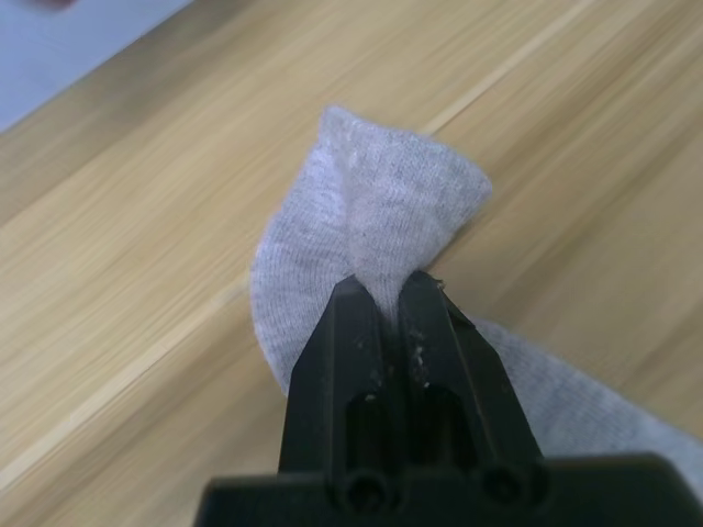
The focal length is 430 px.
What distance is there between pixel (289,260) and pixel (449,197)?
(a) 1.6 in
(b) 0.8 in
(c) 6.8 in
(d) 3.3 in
a
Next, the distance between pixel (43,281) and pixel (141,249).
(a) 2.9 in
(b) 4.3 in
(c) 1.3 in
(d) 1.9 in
c
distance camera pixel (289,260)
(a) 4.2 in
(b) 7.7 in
a
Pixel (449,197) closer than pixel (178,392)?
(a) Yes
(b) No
a
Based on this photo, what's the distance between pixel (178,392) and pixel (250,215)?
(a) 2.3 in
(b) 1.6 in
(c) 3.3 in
a
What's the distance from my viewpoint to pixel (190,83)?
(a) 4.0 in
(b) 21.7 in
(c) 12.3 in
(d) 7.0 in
d
